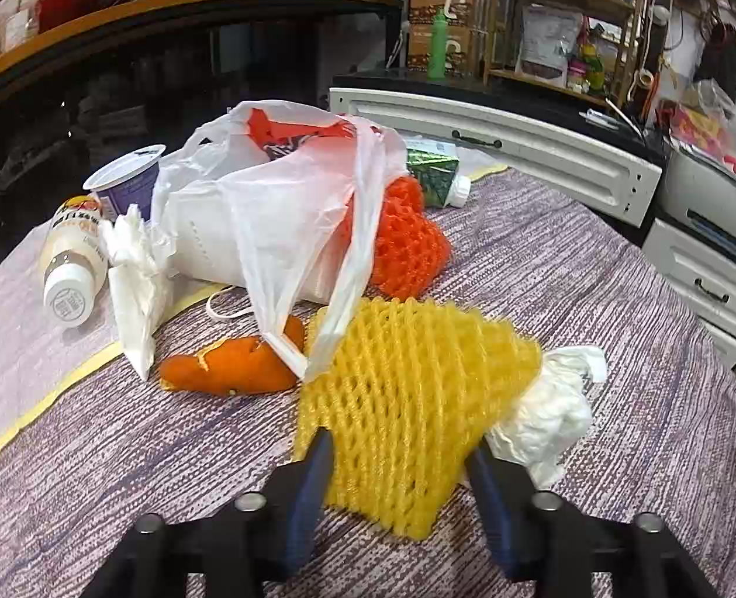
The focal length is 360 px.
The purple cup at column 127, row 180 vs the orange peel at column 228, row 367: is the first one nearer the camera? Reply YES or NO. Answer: NO
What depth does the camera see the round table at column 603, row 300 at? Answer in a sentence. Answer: The distance from the camera to the round table at column 603, row 300 is 20.5 centimeters.
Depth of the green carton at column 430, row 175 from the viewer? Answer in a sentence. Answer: The green carton at column 430, row 175 appears at a camera distance of 26.1 centimeters.
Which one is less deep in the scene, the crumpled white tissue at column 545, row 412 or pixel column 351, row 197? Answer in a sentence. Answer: From the camera's viewpoint, the closer of the crumpled white tissue at column 545, row 412 and pixel column 351, row 197 is the crumpled white tissue at column 545, row 412.
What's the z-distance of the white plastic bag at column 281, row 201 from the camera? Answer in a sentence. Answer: By my estimate, the white plastic bag at column 281, row 201 is 15.2 centimeters from the camera.
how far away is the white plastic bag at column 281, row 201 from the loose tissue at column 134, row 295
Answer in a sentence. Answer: distance from the loose tissue at column 134, row 295 to the white plastic bag at column 281, row 201 is roughly 9.1 centimeters
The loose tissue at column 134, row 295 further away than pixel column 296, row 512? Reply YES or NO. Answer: YES
